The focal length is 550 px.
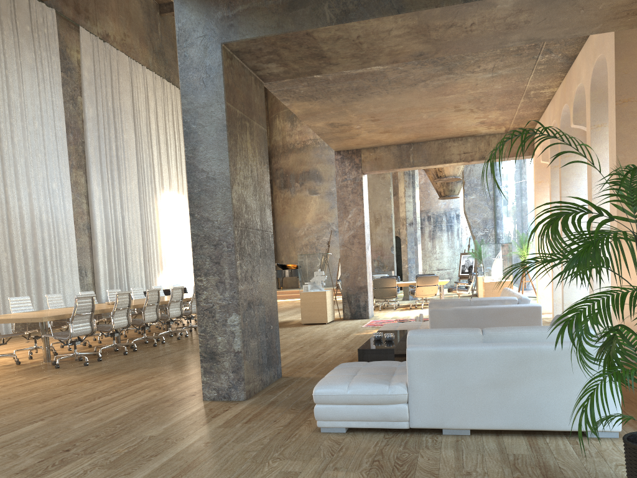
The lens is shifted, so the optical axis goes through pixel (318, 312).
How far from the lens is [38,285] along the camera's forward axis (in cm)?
1402

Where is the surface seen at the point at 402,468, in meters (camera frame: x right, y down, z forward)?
(0.49, 0.91, 3.22)

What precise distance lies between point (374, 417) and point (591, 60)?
553 cm

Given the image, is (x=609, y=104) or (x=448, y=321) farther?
(x=448, y=321)

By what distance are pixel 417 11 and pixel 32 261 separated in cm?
1246

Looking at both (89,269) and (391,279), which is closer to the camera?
(391,279)

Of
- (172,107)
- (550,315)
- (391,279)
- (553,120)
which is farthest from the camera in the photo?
(172,107)

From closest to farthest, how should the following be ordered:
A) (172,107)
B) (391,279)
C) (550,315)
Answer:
(550,315) → (391,279) → (172,107)

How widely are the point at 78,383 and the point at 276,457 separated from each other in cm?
402

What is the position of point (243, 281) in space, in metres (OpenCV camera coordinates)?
(-0.71, -0.30, 5.21)

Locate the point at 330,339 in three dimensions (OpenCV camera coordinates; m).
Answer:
(0.21, 0.45, 9.31)

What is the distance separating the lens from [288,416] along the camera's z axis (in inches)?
178

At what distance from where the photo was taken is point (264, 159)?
5.92 metres

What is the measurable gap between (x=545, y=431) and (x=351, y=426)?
134cm

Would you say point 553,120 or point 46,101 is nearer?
point 553,120

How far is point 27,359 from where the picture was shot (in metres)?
8.96

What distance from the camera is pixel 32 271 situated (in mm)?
13884

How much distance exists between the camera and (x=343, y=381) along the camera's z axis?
159 inches

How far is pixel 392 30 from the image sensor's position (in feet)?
15.8

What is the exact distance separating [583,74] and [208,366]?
6.01 m

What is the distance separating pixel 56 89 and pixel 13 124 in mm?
2179

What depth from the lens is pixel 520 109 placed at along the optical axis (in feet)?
32.3

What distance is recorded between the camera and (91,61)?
16399 millimetres
